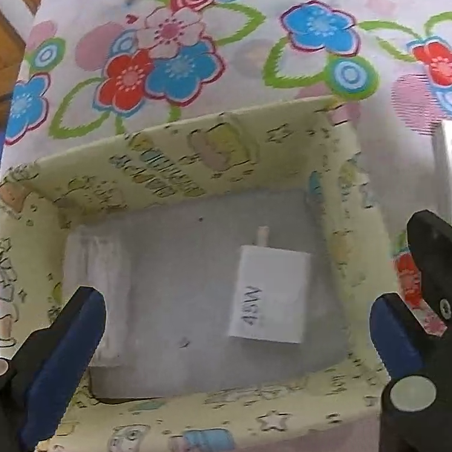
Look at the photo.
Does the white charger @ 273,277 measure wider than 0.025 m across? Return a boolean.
true
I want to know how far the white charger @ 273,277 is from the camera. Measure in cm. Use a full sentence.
The camera sees the white charger @ 273,277 at a depth of 21.6 cm.
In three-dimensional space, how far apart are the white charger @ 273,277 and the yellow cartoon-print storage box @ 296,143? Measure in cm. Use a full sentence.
A string stretched from the white charger @ 273,277 to the yellow cartoon-print storage box @ 296,143 would measure 7.9 cm.
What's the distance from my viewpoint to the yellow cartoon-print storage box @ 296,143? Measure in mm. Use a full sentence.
The range from the camera to the yellow cartoon-print storage box @ 296,143 is 210 mm.
